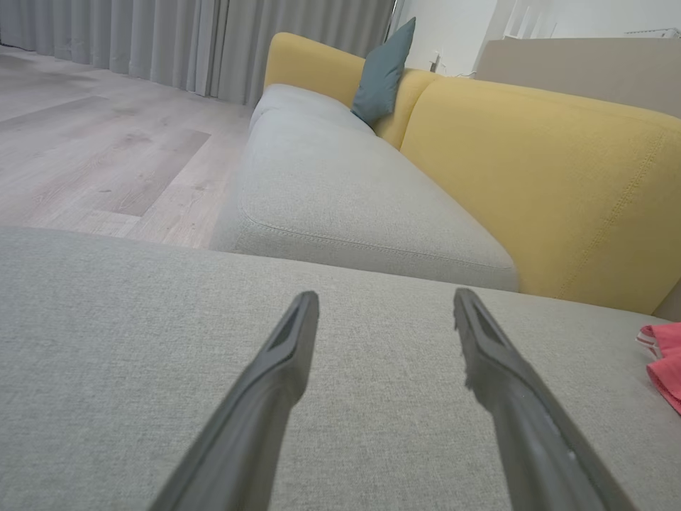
- 3D dist the spot at pixel [562, 51] to the spot at pixel [462, 73]: 26.9 inches.
- distance from camera to the spot at pixel [8, 282]: 10.2 inches.
- the spot at pixel [382, 34] distance to camera: 129.1 inches.
- camera range to the spot at pixel [194, 162]: 65.8 inches.
- the spot at pixel [302, 482] distance from viewpoint: 6.6 inches.
